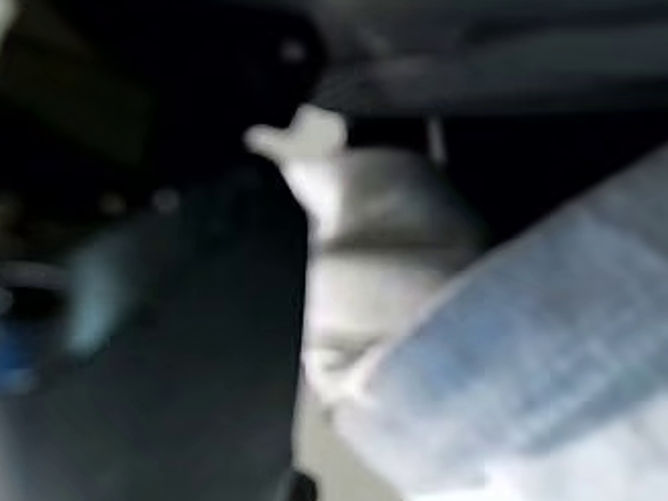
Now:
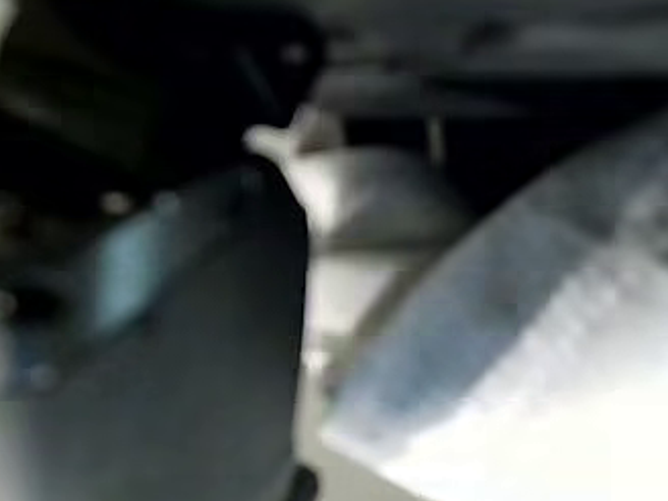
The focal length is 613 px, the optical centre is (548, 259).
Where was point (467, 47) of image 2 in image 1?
on the gripper
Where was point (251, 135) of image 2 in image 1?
on the gripper
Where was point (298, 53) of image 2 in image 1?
on the gripper
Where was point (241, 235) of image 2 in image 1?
on the gripper
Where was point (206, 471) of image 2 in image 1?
on the gripper
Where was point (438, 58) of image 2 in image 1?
on the gripper
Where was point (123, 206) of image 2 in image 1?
on the gripper
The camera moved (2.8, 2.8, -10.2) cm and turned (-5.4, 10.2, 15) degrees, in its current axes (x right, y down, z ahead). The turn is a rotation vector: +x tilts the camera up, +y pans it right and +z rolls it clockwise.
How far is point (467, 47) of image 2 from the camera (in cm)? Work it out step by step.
Match in image 1: it moves with the camera, so can't triangulate
Estimated depth: about 6.7 cm
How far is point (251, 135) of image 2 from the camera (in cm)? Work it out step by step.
Match in image 1: it moves with the camera, so can't triangulate
Estimated depth: about 6.2 cm
